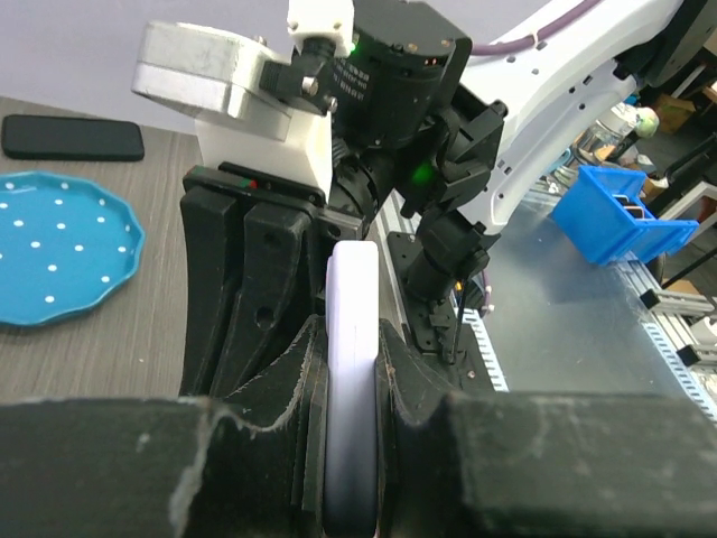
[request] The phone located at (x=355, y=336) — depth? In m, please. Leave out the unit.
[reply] 0.102
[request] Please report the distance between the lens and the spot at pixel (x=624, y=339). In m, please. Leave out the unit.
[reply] 0.703
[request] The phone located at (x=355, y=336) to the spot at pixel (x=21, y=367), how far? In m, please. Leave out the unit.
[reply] 0.403
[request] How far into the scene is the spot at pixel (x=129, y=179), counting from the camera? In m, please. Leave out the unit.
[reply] 0.552
